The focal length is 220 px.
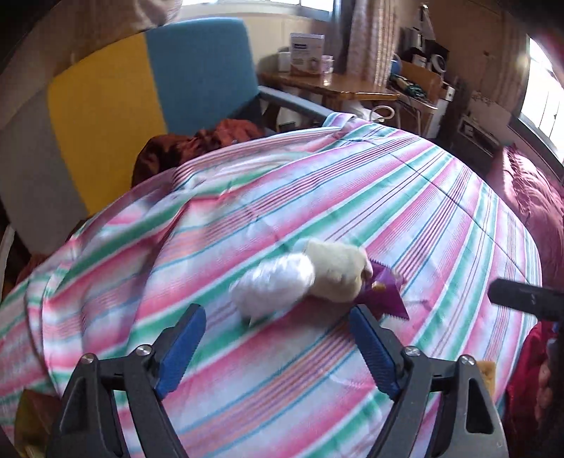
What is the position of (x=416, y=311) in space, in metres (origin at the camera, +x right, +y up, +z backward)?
(0.144, -0.084, -0.187)

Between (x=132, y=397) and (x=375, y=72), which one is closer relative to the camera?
(x=132, y=397)

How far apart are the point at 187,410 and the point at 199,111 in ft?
2.539

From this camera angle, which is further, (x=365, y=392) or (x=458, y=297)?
(x=458, y=297)

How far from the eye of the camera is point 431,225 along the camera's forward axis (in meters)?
0.269

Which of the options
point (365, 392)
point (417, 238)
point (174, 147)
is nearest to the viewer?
point (365, 392)

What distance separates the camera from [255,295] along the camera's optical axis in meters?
0.152

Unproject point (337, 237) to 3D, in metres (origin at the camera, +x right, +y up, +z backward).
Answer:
(0.065, -0.010, -0.247)

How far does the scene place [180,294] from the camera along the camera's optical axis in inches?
7.47

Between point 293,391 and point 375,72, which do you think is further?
point 375,72

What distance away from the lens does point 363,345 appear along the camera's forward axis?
8.9cm

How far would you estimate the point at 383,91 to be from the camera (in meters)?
0.867

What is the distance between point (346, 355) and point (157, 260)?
8.04 inches

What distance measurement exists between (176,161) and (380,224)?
38.9 cm

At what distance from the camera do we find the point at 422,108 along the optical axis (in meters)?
1.150

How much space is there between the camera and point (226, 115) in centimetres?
68.6

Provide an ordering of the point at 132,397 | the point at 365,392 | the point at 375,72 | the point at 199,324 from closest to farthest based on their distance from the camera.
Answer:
the point at 132,397 < the point at 199,324 < the point at 365,392 < the point at 375,72

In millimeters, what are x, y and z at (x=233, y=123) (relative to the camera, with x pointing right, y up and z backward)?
(-131, 294, -542)

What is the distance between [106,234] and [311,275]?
0.233 metres

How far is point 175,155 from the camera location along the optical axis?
0.400 meters

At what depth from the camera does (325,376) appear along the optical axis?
149 mm

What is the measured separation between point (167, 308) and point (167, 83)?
0.687 meters

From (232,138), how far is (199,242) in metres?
0.288
